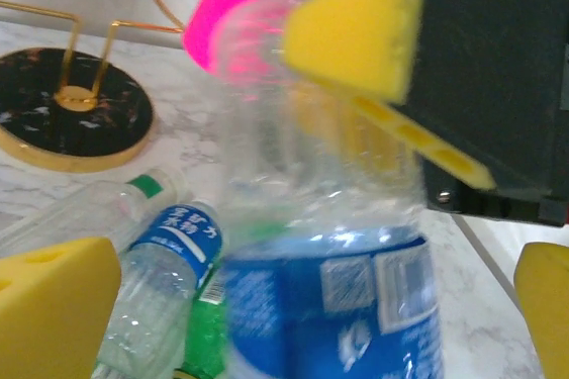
sideways move needed to align with the green bottle at pixel column 203, row 366? Use inches. Tell me briefly. 3.2 inches to the left, more or less.
Is the white bottle at pixel column 108, row 209 less than 20 inches from the gripper's fingertips? Reply YES or NO. YES
How far from the tips of my gripper is the blue-labelled bottle at pixel column 167, row 265? Use inches. Tell me briefly. Close to 9.1 inches.
Determine if the end effector, advanced 1.8 inches along its pointing direction, would still be short of the green bottle at pixel column 203, row 366. Reply YES or NO. YES
